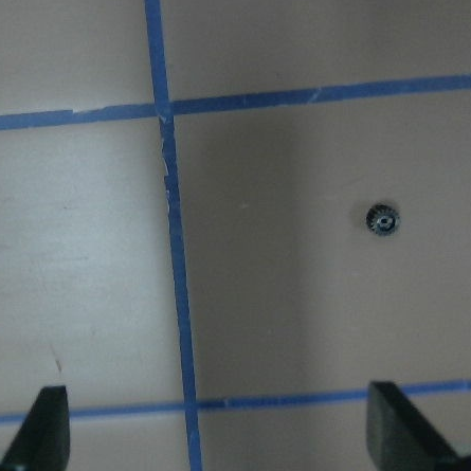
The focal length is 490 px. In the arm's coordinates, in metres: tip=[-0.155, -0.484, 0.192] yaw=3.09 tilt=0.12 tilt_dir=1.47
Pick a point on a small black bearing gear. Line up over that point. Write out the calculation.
Small black bearing gear: pixel (381, 217)
Going straight down, the gripper lands at: (196, 230)
Offset right in the picture ≈ 0.133 m
Offset up in the picture ≈ 0.009 m
Picture right, in the arm's axes = (cos(yaw), sin(yaw)) = (cos(3.09), sin(3.09)) = (-0.999, 0.052)
Picture up, in the arm's axes = (-sin(yaw), cos(yaw)) = (-0.052, -0.999)
Move = offset right × picture right + offset up × picture up = 0.133 × (-0.999, 0.052) + 0.009 × (-0.052, -0.999) = (-0.133, -0.002) m
Goal = tip + move = (-0.155, -0.484) + (-0.133, -0.002) = (-0.288, -0.486) m
Length of the move = √((-0.133)² + (-0.002)²) = 0.133 m
Lined up to begin with (within 0.02 m)? 0.133 ≥ 0.02, so no
